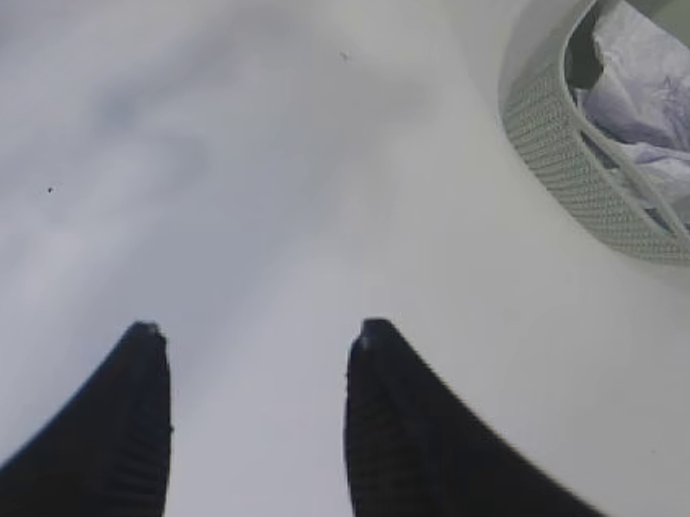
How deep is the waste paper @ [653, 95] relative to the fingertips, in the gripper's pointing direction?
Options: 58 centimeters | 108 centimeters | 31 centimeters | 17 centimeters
31 centimeters
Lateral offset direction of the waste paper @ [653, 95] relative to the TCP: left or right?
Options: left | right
right
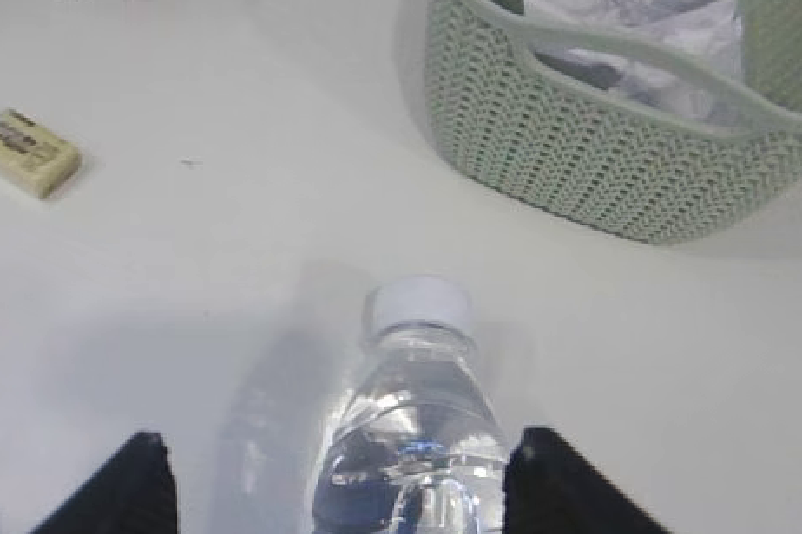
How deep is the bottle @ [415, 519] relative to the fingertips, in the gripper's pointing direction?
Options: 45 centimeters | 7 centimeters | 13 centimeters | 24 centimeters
7 centimeters
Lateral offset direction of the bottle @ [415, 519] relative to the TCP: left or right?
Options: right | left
right
